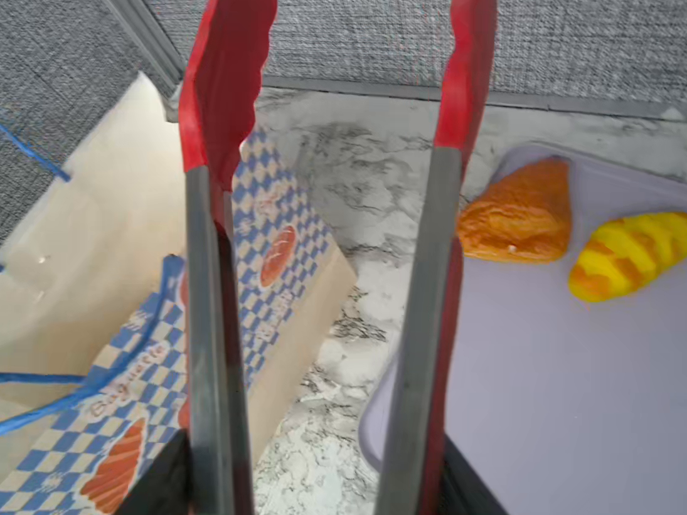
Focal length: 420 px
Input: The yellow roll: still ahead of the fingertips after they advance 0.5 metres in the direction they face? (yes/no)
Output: No.
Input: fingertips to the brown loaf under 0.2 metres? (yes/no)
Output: No.
